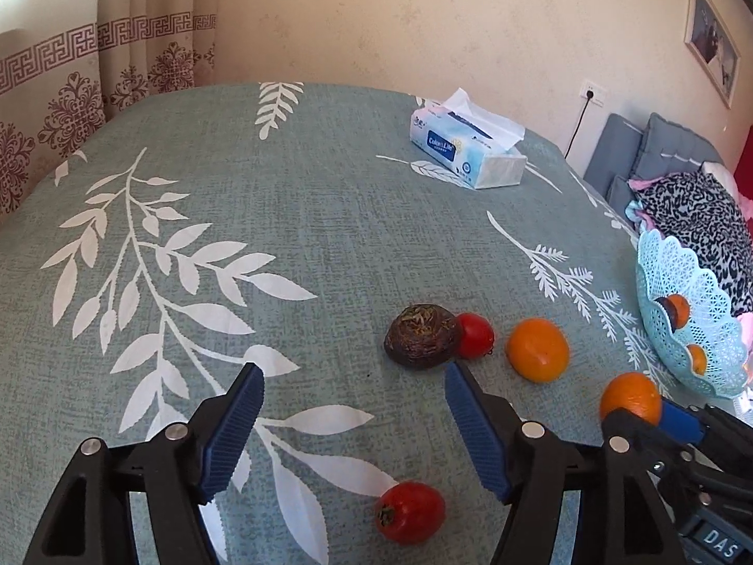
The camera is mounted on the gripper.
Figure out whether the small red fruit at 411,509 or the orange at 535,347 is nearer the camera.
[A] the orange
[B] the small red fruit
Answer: [B] the small red fruit
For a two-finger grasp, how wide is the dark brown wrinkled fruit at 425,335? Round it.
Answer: 4 centimetres.
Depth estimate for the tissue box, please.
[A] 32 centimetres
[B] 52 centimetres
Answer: [A] 32 centimetres
